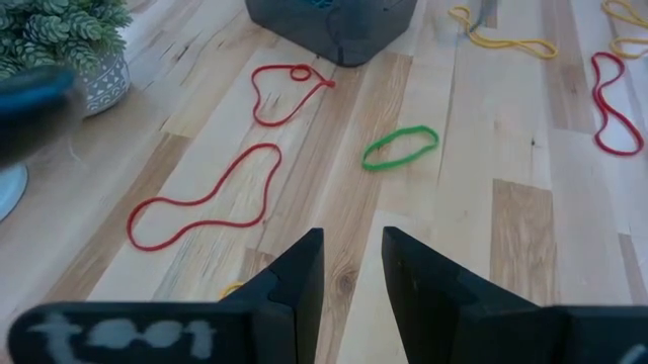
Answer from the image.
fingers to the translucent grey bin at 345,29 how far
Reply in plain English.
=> The Euclidean distance from the gripper fingertips to the translucent grey bin at 345,29 is 26.9 cm.
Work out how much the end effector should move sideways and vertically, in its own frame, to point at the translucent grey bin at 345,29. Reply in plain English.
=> The in-plane displacement from the gripper axis to the translucent grey bin at 345,29 amounts to 0.8 cm right and 9.0 cm up.
